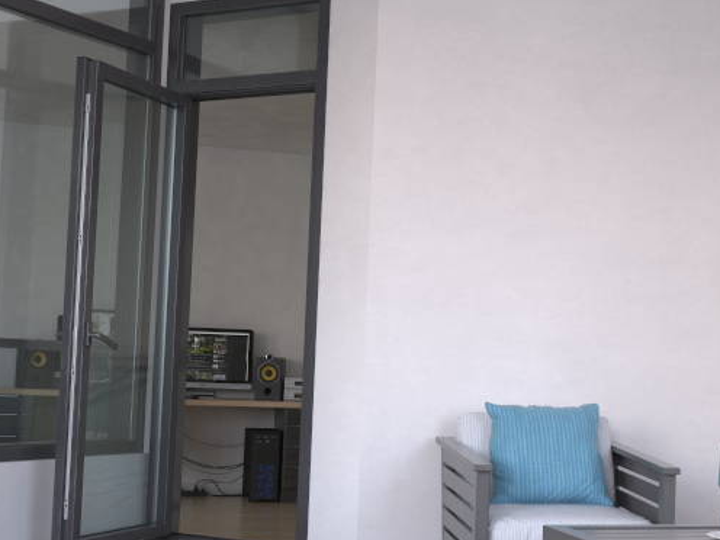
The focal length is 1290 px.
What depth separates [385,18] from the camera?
18.3 feet

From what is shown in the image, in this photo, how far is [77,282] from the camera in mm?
5355

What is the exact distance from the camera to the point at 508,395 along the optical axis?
18.3 feet

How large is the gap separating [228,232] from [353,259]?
15.8 ft

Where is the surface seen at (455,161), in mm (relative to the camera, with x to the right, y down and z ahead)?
(414, -470, 5594)

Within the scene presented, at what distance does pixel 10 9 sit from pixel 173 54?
0.88m

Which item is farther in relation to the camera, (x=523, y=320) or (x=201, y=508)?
(x=201, y=508)

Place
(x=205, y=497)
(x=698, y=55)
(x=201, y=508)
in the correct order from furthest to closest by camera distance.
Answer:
1. (x=205, y=497)
2. (x=201, y=508)
3. (x=698, y=55)

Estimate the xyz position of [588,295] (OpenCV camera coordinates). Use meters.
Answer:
(1.02, 0.11, 5.68)

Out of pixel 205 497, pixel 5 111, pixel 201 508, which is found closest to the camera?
pixel 5 111

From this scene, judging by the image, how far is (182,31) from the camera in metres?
6.18

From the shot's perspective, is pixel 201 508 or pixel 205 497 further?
pixel 205 497

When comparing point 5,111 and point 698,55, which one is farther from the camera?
point 698,55

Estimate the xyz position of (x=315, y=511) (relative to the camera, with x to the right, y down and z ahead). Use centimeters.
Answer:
(-19, 103, 552)

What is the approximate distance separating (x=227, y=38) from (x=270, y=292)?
174 inches

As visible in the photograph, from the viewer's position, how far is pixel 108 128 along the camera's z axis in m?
5.56

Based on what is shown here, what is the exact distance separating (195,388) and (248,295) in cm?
83

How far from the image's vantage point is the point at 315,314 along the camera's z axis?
18.4 ft

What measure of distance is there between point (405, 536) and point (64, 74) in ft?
8.07

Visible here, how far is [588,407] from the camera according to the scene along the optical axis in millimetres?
5272

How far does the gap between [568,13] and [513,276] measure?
122cm

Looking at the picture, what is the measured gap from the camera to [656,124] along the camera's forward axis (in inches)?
229

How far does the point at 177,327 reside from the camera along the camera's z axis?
5.99 meters
